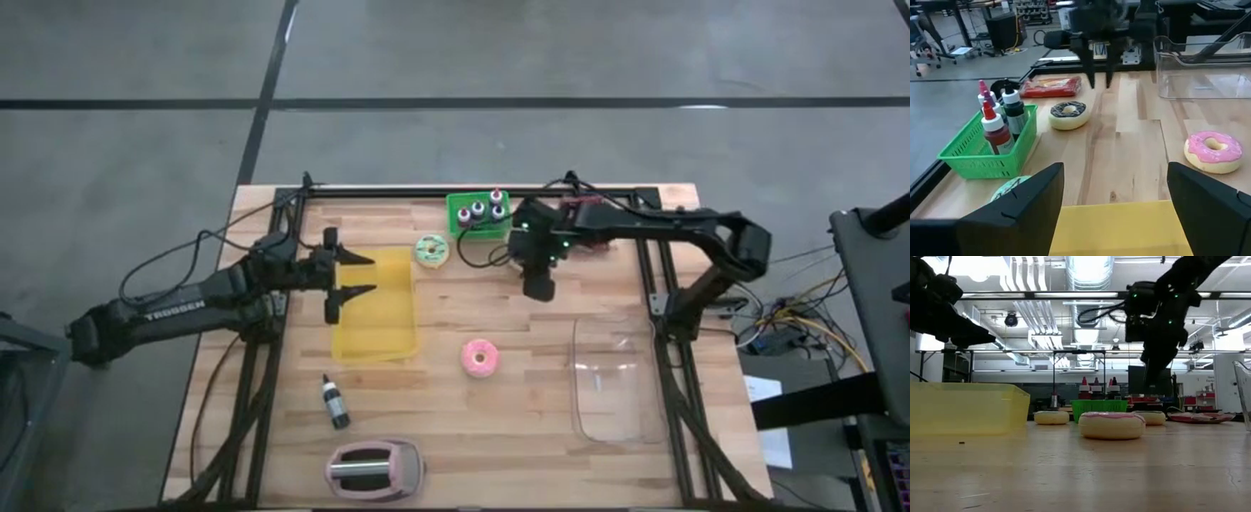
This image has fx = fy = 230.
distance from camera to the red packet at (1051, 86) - 0.61 metres
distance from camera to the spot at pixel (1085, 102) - 0.55 metres
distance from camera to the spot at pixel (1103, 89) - 0.60 metres
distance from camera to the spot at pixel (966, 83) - 3.26 metres
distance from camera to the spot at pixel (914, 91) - 3.20 metres
